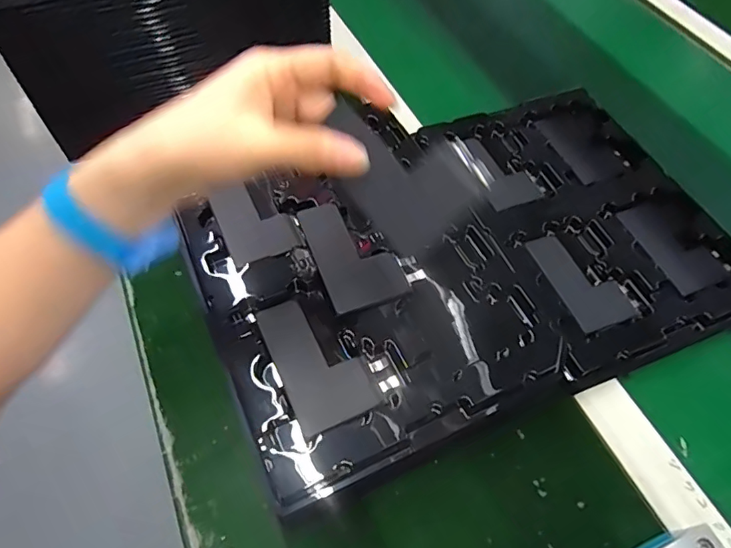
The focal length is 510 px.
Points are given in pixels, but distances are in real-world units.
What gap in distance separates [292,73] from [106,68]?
0.335 m

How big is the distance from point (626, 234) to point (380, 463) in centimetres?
30.9

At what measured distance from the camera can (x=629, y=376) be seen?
40.5 cm

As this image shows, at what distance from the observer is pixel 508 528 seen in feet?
1.134

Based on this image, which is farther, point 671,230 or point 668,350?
point 671,230

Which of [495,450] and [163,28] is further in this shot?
[163,28]

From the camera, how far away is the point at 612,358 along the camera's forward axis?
0.384 metres

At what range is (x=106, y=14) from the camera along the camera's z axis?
0.451 m

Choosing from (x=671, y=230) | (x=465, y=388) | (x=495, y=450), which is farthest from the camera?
(x=671, y=230)

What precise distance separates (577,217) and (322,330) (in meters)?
0.266

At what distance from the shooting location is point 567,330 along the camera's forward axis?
0.398m

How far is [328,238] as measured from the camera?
1.264 feet

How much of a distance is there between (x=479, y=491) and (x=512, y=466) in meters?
0.031

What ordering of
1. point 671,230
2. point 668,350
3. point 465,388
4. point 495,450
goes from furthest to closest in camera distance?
point 671,230
point 668,350
point 495,450
point 465,388

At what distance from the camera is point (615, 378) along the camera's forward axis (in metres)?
0.402

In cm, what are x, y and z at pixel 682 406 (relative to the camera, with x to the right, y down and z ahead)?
(24.7, 10.3, 39.6)

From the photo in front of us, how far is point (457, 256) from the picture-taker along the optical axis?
39.3 centimetres

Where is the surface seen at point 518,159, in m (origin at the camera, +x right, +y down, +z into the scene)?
(0.152, -0.113, 0.504)

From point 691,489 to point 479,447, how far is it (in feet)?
0.487

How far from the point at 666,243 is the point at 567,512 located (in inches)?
9.96

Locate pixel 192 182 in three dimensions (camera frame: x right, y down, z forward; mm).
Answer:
(-91, -48, 268)

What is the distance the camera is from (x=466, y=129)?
527 mm

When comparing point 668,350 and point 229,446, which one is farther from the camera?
point 668,350
